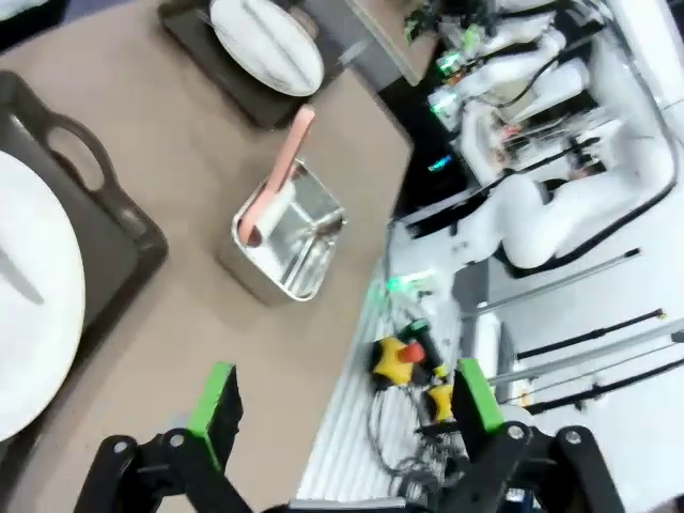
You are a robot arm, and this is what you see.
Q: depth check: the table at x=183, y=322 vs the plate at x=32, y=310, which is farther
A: table
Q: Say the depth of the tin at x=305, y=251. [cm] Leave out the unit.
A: 53.0
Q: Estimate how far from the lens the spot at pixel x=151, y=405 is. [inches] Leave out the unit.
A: 12.2
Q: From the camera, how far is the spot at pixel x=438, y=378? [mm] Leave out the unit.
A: 938
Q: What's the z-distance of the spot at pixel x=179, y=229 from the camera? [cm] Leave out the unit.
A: 39.7
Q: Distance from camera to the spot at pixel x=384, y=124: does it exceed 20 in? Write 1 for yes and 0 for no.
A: 1
